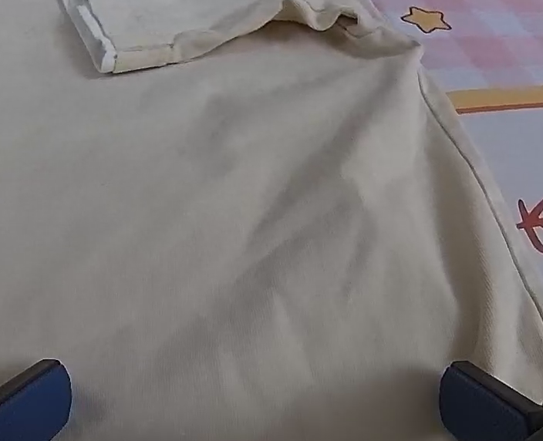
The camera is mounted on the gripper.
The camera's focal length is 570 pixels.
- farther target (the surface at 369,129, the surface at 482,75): surface at 482,75
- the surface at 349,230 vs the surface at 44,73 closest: surface at 349,230
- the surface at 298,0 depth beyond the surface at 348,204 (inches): 2.2
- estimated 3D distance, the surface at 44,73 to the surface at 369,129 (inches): 5.7
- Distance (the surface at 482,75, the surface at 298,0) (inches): 3.6
